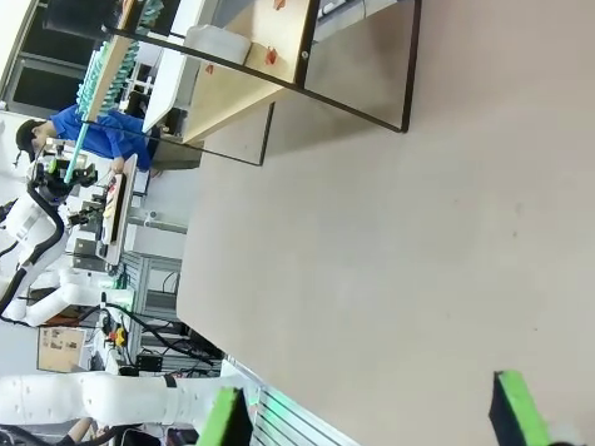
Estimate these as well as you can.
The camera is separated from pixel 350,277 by 57.5 centimeters.
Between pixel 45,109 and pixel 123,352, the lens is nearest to pixel 123,352.
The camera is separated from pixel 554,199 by 34.9 centimeters.
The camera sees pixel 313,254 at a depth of 65.2 centimeters.
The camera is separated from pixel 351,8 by 205.3 centimeters.
